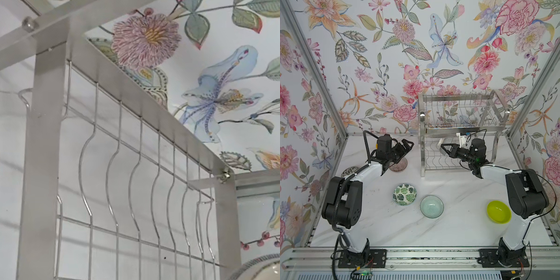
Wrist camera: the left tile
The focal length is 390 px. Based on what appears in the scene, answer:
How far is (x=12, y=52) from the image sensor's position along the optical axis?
279 mm

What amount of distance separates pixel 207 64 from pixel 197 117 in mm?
129

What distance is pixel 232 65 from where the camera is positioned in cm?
53.8

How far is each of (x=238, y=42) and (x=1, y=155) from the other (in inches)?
12.96

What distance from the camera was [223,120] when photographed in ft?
2.166

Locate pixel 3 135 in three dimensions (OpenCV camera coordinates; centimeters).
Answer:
(-10.6, -0.3, 29.2)

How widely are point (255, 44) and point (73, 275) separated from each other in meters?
0.340

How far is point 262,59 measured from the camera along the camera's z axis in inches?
20.72

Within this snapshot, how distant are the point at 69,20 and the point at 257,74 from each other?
36.6 cm

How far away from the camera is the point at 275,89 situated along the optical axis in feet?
1.913

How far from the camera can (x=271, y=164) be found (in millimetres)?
790

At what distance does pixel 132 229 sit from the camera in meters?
0.426

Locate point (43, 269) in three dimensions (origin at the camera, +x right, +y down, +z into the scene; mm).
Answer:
(-57, 71, 218)

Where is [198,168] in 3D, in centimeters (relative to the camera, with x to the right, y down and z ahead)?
(7.7, 3.9, 54.9)

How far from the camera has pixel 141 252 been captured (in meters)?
0.433

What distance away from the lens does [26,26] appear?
0.258 m

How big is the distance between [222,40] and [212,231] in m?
0.249
